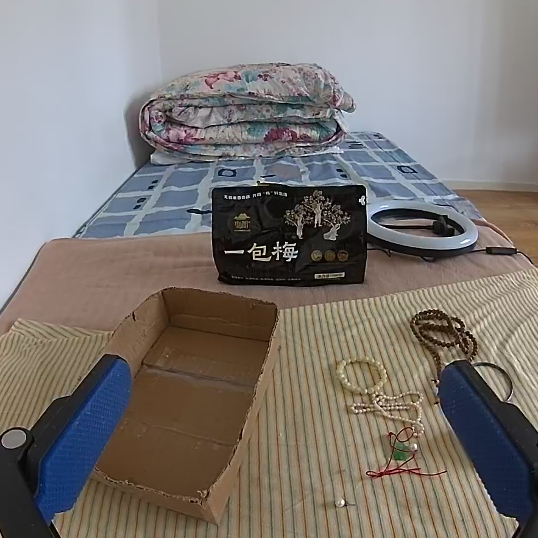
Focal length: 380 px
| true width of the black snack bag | 15.3 cm |
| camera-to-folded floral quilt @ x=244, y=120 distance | 123.2 cm |
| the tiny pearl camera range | 27.6 cm |
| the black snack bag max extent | 23.6 cm |
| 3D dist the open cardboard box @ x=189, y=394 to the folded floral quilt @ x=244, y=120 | 104.4 cm |
